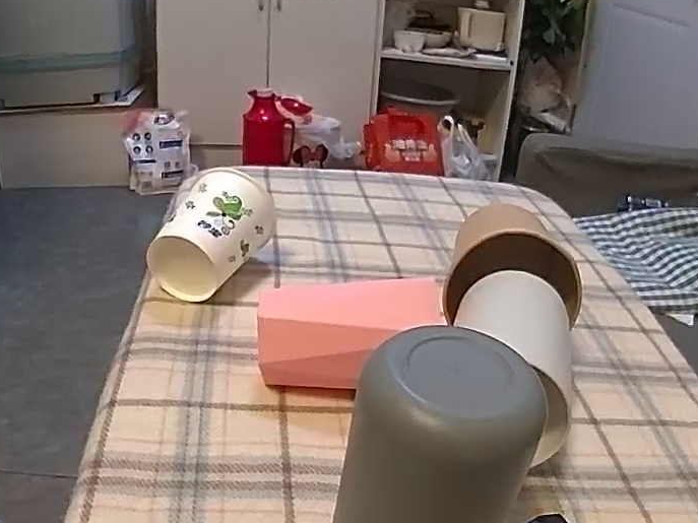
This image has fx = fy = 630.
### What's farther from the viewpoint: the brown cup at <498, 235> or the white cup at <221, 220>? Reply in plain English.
Of the brown cup at <498, 235> and the white cup at <221, 220>, the one farther from the camera is the white cup.

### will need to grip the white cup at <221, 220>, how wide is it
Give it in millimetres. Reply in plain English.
In reality, the white cup at <221, 220> is 60 millimetres wide.

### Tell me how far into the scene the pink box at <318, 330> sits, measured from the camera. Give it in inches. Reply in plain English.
The pink box at <318, 330> appears at a camera distance of 12.7 inches.

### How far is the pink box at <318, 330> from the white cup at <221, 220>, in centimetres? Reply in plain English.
A straight line from the pink box at <318, 330> to the white cup at <221, 220> would be 12.6 centimetres long.

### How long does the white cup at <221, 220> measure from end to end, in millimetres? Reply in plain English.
Along its longest axis, the white cup at <221, 220> measures 101 millimetres.

